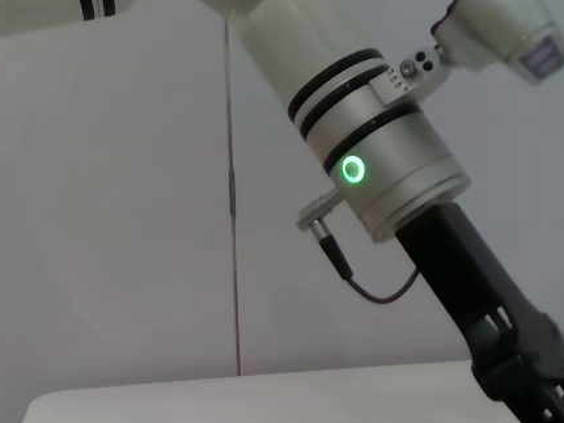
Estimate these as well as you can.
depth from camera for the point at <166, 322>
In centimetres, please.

66 cm or so.

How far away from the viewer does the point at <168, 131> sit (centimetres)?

64 cm or so.

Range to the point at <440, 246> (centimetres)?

Somewhere near 34 cm.

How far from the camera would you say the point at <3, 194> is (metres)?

Its depth is about 0.62 m.

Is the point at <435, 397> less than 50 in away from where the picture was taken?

yes

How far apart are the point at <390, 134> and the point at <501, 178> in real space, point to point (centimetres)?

It's about 40 cm.

